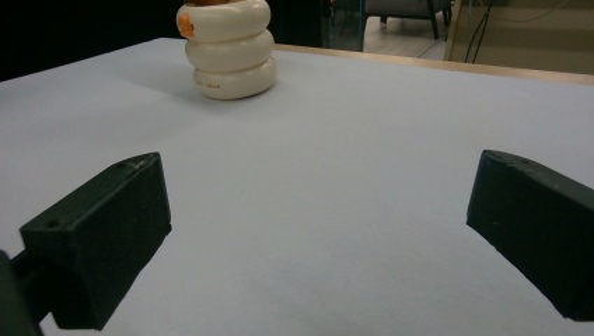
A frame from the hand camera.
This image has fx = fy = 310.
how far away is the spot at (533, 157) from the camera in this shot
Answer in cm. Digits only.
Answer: 22.5
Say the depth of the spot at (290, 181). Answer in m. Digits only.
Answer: 0.228
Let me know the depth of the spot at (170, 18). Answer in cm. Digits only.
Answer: 98.2
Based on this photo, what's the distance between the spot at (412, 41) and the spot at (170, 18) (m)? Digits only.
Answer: 2.777
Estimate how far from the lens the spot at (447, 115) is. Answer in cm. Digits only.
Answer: 28.9
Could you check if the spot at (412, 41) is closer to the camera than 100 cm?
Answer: no
